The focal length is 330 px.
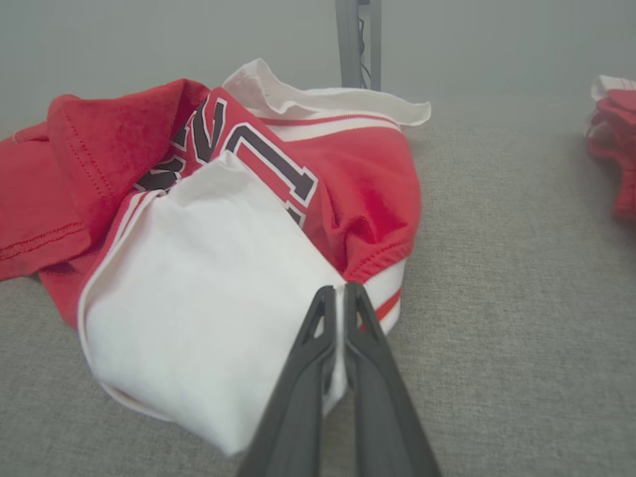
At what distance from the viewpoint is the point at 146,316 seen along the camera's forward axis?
119 millimetres

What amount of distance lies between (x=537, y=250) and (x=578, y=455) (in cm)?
9.2

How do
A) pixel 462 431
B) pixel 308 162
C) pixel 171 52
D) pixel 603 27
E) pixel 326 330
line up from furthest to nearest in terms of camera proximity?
1. pixel 171 52
2. pixel 603 27
3. pixel 308 162
4. pixel 462 431
5. pixel 326 330

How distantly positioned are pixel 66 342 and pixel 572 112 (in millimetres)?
378

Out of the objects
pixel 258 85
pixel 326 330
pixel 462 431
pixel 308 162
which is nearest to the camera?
pixel 326 330

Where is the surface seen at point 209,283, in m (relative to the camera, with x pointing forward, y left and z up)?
(0.124, 0.041, -0.017)

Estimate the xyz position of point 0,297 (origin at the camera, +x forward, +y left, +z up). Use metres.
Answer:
(0.183, 0.178, -0.033)

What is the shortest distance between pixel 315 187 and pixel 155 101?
0.400ft

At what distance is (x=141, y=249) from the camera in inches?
5.59

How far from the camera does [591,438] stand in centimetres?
9.7

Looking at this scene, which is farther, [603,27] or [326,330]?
[603,27]

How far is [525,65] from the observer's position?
0.53 metres

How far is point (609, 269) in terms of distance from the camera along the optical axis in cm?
14.1

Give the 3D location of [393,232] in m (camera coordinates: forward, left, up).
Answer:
(0.116, -0.027, 0.002)

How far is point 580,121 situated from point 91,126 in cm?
32.8

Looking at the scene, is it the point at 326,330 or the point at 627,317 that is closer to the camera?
the point at 326,330

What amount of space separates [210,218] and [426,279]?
101 mm

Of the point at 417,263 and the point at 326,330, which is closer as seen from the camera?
the point at 326,330

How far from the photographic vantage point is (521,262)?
5.92 inches

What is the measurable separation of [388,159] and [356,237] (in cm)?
4.5

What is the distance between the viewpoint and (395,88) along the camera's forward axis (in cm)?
60.1

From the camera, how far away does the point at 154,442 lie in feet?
0.40

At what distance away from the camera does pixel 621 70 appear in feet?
1.61
